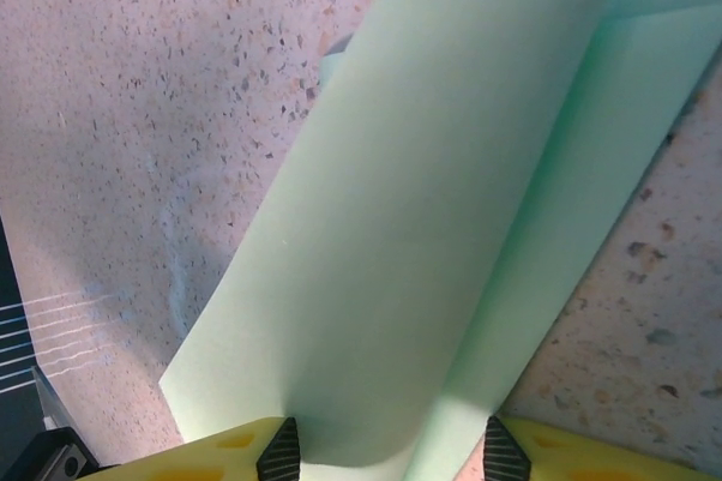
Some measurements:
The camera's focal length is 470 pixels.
The Euclidean distance from the gripper fingertips to the paper located at (408, 248) is 3.9 cm.
